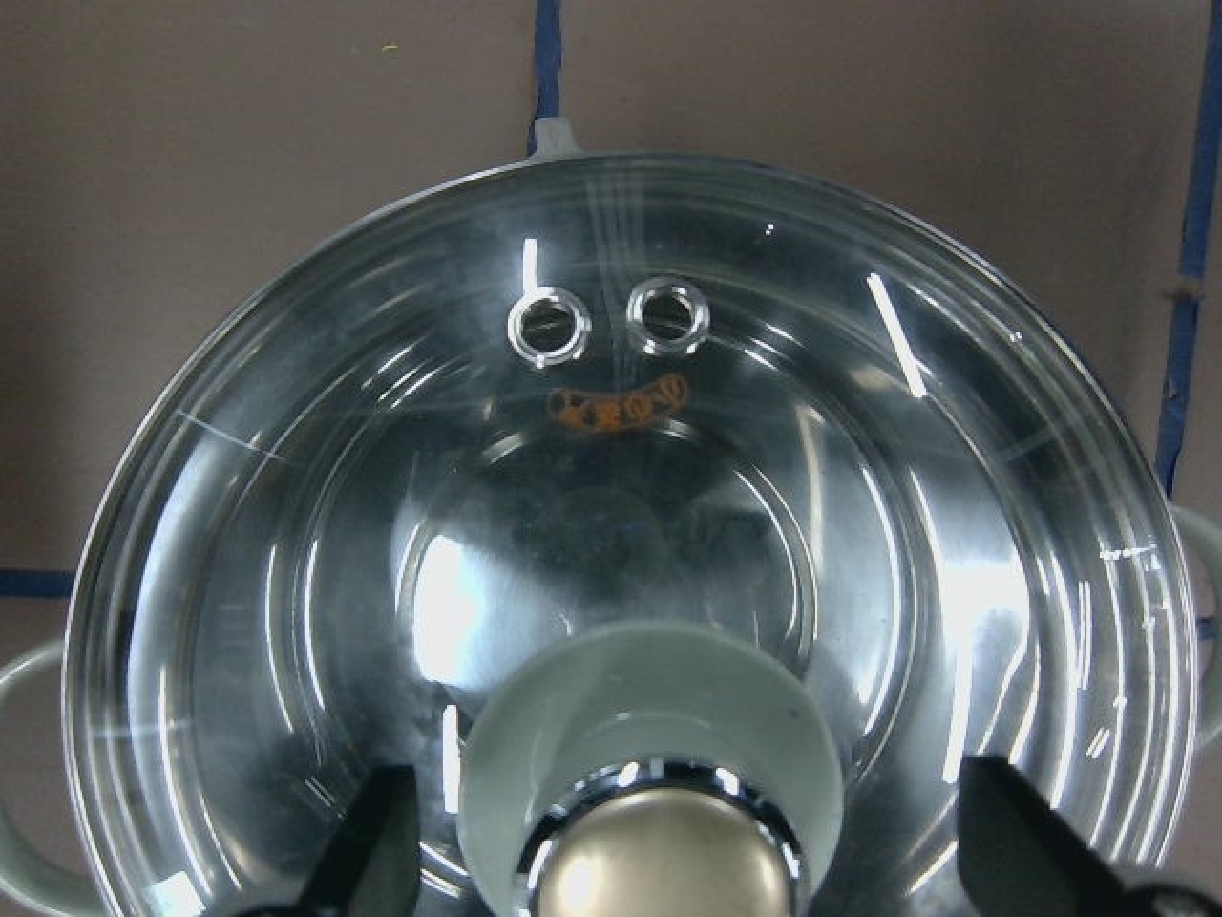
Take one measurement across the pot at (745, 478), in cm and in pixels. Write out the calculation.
Real span ≈ 23.1 cm
Edge pixels: (90, 537), (1174, 533)
Apparent span = √((1174 - 90)² + (537 - 533)²) = 1084 px
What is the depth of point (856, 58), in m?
0.310
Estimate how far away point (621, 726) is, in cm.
15.2
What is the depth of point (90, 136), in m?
0.297
